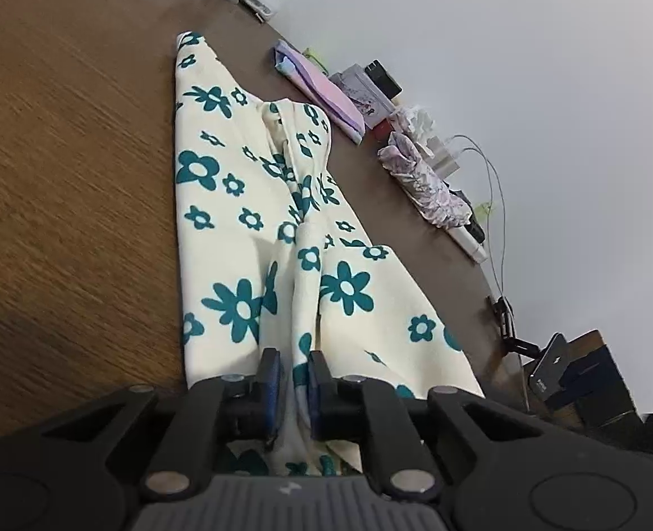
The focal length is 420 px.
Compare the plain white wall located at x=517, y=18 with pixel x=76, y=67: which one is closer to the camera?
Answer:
Pixel x=76, y=67.
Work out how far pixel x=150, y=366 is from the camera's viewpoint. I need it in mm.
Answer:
136 mm.
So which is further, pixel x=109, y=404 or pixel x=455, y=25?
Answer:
Pixel x=455, y=25.
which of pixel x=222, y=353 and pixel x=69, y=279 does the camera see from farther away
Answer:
Pixel x=222, y=353.
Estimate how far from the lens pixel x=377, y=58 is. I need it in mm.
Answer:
719 mm.
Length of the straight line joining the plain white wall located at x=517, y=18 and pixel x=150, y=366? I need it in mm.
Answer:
854 mm.
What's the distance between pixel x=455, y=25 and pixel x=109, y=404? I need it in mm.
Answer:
818 mm.
